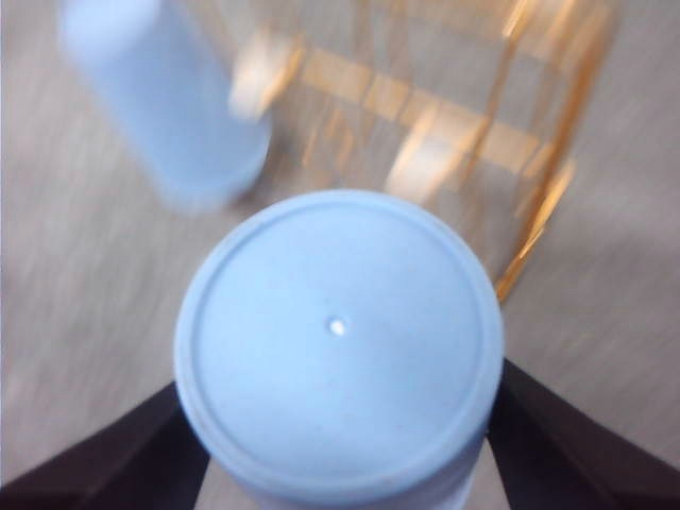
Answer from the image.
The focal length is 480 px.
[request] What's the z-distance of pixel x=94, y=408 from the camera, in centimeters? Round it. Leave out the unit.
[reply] 31
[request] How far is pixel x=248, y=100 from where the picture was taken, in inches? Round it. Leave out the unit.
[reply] 8
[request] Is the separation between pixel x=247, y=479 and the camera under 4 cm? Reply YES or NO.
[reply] NO
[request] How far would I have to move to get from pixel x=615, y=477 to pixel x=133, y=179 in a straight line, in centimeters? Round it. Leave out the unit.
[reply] 39
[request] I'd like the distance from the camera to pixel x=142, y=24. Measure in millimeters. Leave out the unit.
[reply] 219
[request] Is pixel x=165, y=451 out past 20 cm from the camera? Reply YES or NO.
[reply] NO
